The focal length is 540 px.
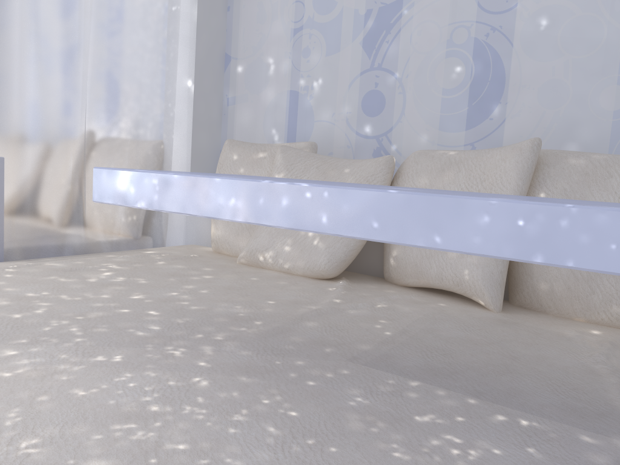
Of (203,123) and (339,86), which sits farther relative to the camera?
(203,123)

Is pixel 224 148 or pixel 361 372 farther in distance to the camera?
pixel 224 148

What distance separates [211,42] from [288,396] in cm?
214

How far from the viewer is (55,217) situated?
6.89 ft

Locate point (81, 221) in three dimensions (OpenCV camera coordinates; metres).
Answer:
(-0.92, -0.05, 2.17)

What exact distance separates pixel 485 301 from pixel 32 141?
1.69 m

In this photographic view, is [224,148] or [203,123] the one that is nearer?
[224,148]

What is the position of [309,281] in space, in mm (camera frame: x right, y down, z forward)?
(-1, 166, 1802)

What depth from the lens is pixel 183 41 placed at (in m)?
2.55

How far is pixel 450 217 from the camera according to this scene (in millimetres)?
621

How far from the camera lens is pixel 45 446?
65 centimetres

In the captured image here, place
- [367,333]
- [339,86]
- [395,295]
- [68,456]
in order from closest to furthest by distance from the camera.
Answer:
[68,456], [367,333], [395,295], [339,86]

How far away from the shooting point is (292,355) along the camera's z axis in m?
1.06

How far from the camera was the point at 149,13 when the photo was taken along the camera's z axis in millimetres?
2373

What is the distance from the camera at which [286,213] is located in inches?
29.6

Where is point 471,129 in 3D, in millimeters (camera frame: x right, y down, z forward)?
(606, -385, 2015)

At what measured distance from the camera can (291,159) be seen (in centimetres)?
208

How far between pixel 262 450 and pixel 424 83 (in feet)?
5.72

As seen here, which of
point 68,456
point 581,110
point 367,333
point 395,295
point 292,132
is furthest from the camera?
point 292,132

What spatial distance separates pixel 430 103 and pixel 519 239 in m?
1.62

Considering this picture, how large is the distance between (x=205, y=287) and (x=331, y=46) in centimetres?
127

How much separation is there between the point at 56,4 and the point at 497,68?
5.46ft

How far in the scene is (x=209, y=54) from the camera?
2.59 meters
